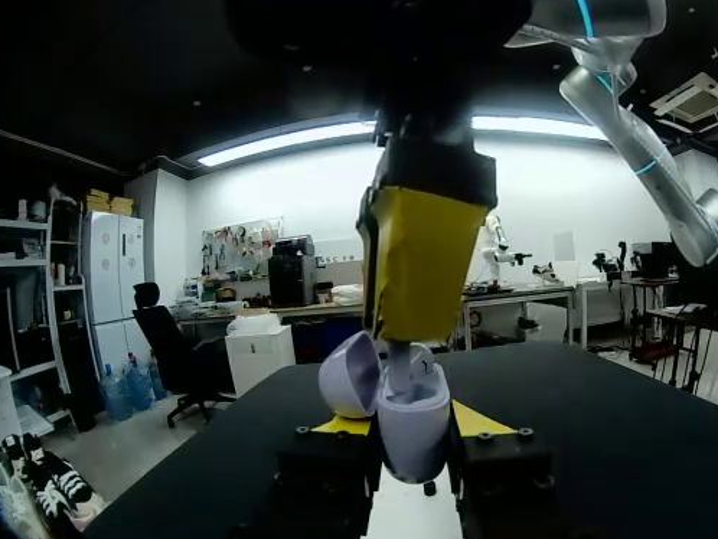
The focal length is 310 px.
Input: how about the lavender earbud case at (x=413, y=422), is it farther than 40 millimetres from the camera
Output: Yes.
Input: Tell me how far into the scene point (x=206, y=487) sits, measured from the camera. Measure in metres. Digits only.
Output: 0.229
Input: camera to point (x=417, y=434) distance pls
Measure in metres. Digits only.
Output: 0.080
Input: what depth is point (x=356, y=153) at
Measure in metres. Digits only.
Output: 3.290
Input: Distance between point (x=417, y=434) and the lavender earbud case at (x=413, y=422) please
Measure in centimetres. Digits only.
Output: 0.5
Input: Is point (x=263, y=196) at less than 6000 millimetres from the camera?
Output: Yes.
